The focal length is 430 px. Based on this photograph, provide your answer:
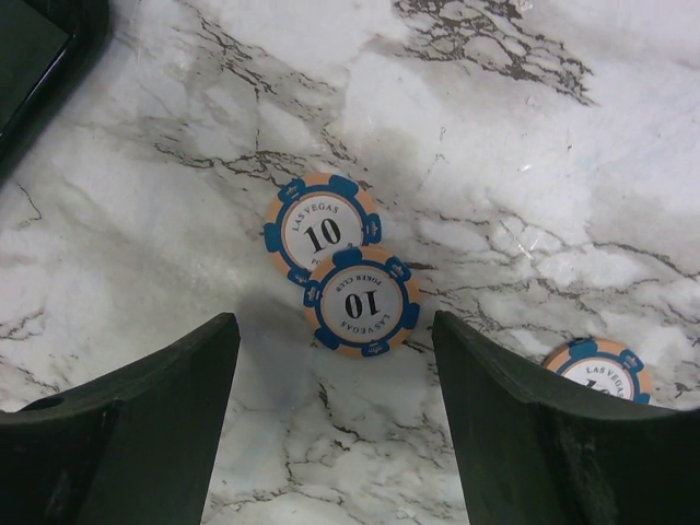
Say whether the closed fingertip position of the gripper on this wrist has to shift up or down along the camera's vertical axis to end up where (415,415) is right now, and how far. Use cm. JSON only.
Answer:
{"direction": "down", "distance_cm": 3.6}

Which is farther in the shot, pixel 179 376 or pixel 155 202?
pixel 155 202

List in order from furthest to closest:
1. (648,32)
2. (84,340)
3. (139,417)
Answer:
1. (84,340)
2. (648,32)
3. (139,417)

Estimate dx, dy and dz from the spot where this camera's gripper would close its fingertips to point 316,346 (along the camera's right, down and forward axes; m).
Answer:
(-0.007, 0.010, 0.007)

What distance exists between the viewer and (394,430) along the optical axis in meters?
0.160

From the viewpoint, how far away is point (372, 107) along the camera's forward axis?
14.1cm

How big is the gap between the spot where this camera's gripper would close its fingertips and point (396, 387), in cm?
3.5

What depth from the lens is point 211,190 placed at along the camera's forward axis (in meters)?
0.148

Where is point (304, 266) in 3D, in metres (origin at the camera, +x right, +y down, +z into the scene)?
(-0.017, 0.001, 0.150)

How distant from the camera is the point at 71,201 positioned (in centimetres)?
15.1

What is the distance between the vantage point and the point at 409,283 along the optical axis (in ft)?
0.484

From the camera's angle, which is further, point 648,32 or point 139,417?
point 648,32

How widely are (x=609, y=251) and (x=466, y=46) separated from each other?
3.29 inches

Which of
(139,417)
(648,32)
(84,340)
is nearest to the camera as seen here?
(139,417)

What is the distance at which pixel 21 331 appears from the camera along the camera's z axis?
6.32 inches

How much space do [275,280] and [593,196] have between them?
0.112m

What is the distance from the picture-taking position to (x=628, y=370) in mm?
149

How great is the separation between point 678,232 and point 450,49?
0.322 ft

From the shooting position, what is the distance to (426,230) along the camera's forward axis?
0.147 m

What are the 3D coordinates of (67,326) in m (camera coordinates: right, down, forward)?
(-0.107, 0.023, 0.159)

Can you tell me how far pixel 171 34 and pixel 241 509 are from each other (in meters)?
0.176

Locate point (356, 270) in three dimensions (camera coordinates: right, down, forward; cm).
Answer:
(0.1, 0.2, 14.8)

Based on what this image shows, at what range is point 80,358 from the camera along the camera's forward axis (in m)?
0.161

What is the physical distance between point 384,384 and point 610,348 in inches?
3.16

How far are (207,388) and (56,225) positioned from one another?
0.295 feet

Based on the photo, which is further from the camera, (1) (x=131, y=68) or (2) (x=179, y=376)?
(1) (x=131, y=68)

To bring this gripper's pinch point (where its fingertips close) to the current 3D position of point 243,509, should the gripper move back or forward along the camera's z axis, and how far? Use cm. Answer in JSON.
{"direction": "forward", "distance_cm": 2.0}
